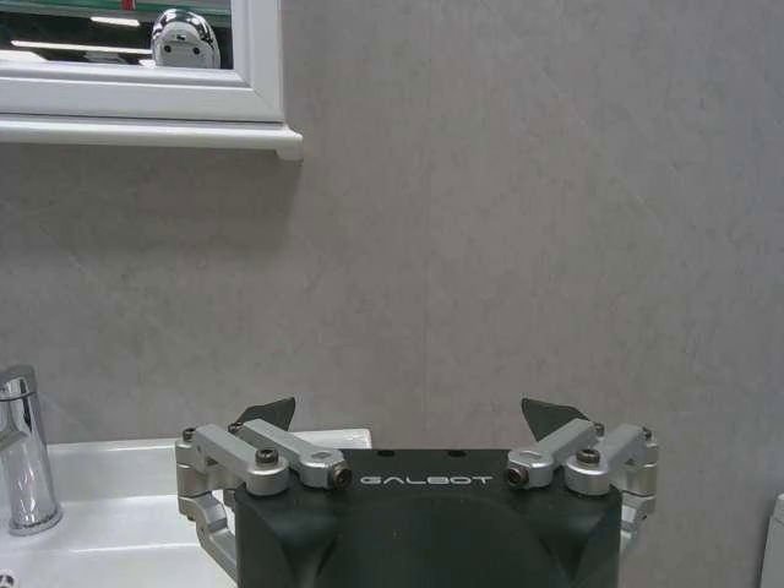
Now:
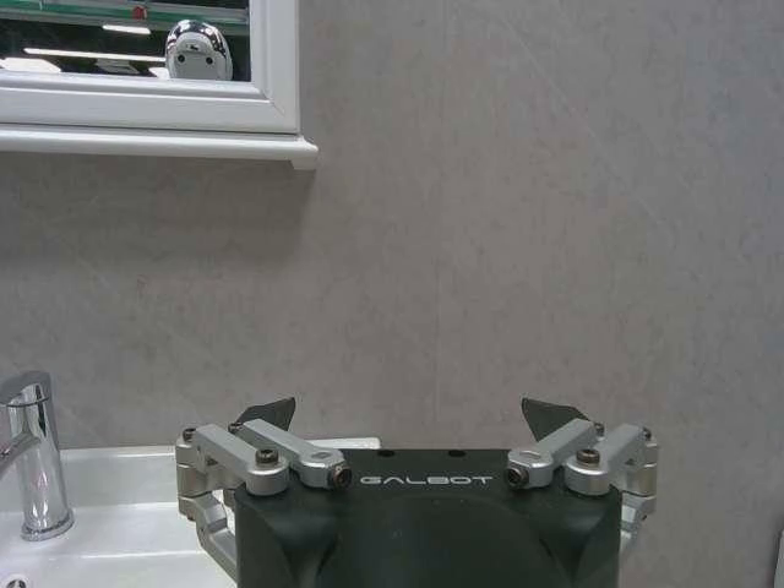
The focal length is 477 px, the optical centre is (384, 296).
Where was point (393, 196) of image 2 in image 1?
[381, 186]
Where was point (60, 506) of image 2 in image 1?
[48, 501]
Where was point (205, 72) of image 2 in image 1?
[191, 62]
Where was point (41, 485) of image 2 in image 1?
[27, 480]
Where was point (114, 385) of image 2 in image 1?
[101, 378]
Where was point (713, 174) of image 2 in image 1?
[703, 162]
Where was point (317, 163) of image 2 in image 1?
[303, 153]
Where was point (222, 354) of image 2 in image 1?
[210, 347]
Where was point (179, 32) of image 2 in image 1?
[165, 21]
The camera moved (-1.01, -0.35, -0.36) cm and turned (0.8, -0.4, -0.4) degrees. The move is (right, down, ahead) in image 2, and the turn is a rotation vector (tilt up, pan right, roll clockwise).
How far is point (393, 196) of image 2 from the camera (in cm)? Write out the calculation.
Same point in image 1: (381, 186)
Lens distortion: small
Without the rotation = (381, 186) rotated by (-0.8, 0.4, 0.4) degrees = (385, 193)
Parallax in x = 385 - 393 = -8 px, too small to triangulate
Depth ≈ 62.6 cm
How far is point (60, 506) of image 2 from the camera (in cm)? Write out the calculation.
Same point in image 1: (48, 501)
Lens distortion: small
Without the rotation = (48, 501) rotated by (-0.8, 0.4, 0.4) degrees = (49, 506)
Parallax in x = 49 - 60 = -11 px
Pixels from centre = 49 - 384 = -335 px
Depth = (focal length · move right - pixels from centre · move ahead) / parallax = (477 · (-1.01) - (-335) · (-0.36)) / (-11) = (-481.77 - 120.6) / (-11) = -602.37 / (-11) = 54.8 cm
